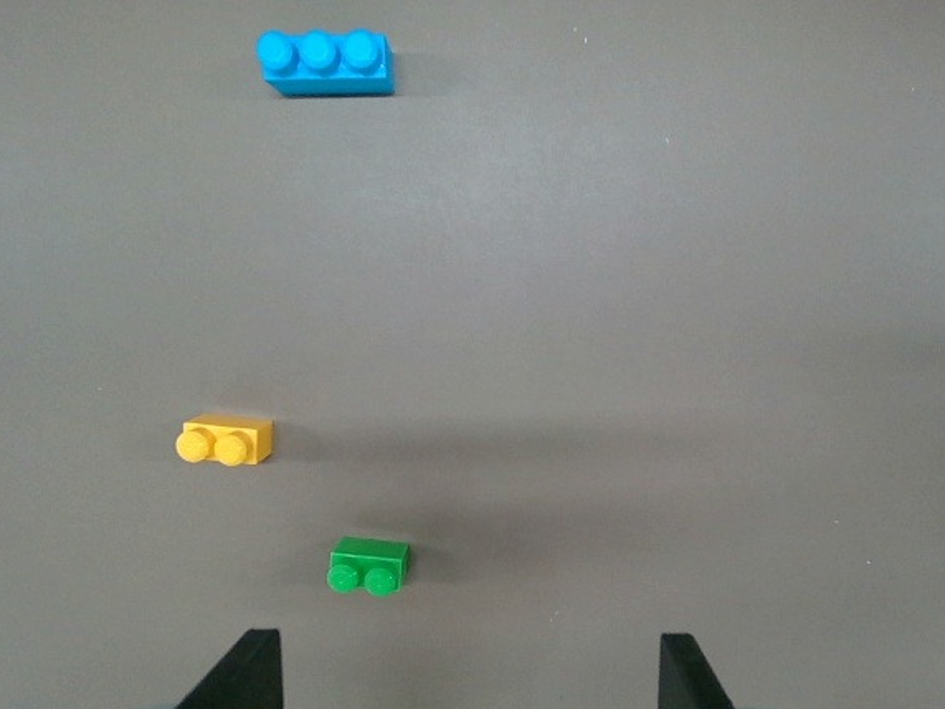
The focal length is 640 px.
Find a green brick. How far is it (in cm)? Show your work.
Position in the image: (374, 566)
Edge pixels: (330, 563), (404, 570)
Size in pixels = sqrt((404 - 330)**2 + (570 - 563)**2) = 74 px
Actual size ~ 6.4 cm
Distance from the camera = focal length * actual size / size in pixels = 640 * 6.4 / 74 = 55.4 cm
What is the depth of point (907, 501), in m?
0.592
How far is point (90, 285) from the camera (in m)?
0.546
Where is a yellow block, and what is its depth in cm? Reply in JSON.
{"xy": [213, 437], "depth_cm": 53.4}
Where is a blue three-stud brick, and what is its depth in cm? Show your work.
Position in the image: (308, 65)
Edge pixels: (261, 62), (392, 62)
Size in pixels = 392 - 261 = 131 px
Actual size ~ 9.5 cm
Distance from the camera = focal length * actual size / size in pixels = 640 * 9.5 / 131 = 46.4 cm
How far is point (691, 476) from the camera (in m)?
0.586
